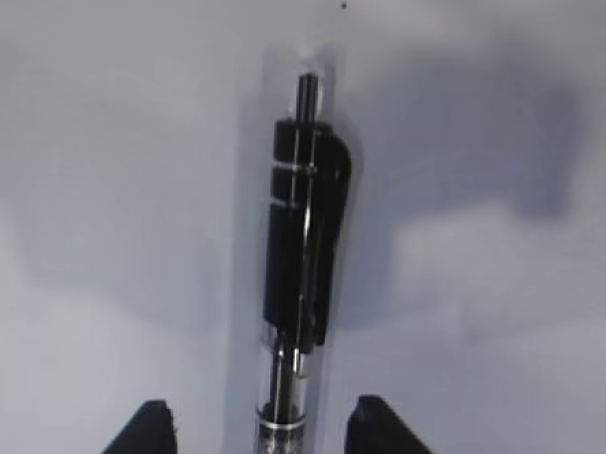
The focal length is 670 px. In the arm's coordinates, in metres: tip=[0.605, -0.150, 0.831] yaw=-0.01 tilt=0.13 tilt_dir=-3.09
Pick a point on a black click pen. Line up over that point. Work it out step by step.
Black click pen: pixel (311, 160)
Where the gripper would land: (269, 342)
Offset right in the picture ≈ 0.008 m
Offset up in the picture ≈ 0.039 m
Picture right, in the arm's axes = (cos(yaw), sin(yaw)) = (cos(-0.01), sin(-0.01)) = (1.000, -0.010)
Picture up, in the arm's axes = (-sin(yaw), cos(yaw)) = (0.010, 1.000)
Move = offset right × picture right + offset up × picture up = 0.008 × (1.000, -0.010) + 0.039 × (0.010, 1.000) = (0.008, 0.039) m
New position = tip + move = (0.605, -0.150) + (0.008, 0.039) = (0.613, -0.111) m
Distance to move = √(0.008² + 0.039²) = 0.040 m
Lined up before the move (within 0.02 m)? 0.040 ≥ 0.02, so no
